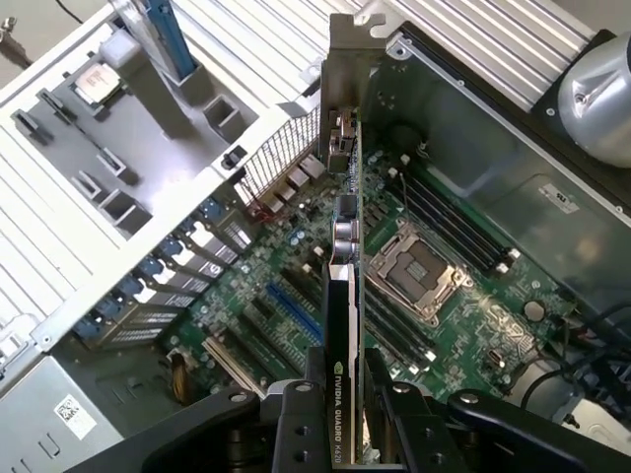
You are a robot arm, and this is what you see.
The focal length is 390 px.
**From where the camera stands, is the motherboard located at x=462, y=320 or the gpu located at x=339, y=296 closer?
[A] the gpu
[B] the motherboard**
A

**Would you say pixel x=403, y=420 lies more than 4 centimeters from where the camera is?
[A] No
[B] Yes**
B

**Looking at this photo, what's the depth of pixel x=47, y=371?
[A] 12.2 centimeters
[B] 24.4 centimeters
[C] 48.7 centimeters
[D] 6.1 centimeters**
B

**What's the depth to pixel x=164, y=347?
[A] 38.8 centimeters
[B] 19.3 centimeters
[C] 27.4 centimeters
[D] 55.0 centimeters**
A

